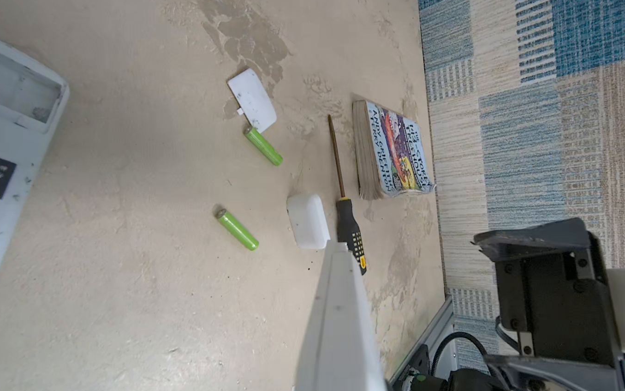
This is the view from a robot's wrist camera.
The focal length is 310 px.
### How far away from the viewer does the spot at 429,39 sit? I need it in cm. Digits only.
72.5

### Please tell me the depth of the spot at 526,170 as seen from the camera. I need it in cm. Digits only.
61.2

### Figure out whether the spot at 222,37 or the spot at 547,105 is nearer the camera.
spot at 222,37

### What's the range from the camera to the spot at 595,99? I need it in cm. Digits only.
53.2

